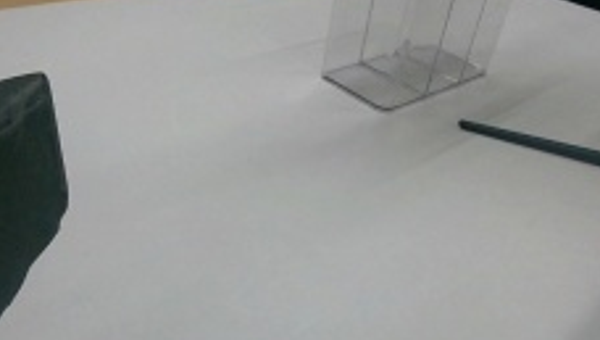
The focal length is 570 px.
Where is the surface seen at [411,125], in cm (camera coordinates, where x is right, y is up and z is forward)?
(6.8, 2.8, 34.7)

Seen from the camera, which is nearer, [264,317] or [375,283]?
[264,317]

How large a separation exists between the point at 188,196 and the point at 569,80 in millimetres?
330

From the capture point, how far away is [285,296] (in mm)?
223

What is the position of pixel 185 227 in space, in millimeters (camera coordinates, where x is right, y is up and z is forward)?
(-48, -24, 245)

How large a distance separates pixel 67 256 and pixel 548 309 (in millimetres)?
192

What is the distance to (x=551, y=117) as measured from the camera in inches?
15.08

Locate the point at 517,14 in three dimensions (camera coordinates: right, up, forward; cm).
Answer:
(22.1, 15.8, 56.8)

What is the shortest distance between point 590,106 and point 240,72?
0.25 metres

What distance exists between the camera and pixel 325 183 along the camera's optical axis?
28.5 cm

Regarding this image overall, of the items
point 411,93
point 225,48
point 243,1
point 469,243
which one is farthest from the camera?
point 243,1

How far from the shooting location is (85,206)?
246 mm

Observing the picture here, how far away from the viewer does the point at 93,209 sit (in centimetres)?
24.6

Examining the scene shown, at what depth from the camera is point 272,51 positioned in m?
0.41

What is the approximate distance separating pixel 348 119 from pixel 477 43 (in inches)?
4.73

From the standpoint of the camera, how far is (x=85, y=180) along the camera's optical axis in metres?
0.26

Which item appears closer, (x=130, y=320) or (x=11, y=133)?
(x=11, y=133)

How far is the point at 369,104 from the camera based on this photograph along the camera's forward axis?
1.186ft

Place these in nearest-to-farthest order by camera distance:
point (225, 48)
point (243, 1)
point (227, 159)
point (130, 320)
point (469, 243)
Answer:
1. point (130, 320)
2. point (469, 243)
3. point (227, 159)
4. point (225, 48)
5. point (243, 1)

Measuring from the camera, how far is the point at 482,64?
16.38 inches

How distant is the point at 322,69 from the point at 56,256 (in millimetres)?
230

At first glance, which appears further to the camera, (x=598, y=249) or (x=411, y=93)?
(x=411, y=93)

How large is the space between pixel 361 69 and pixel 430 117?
5.3 cm
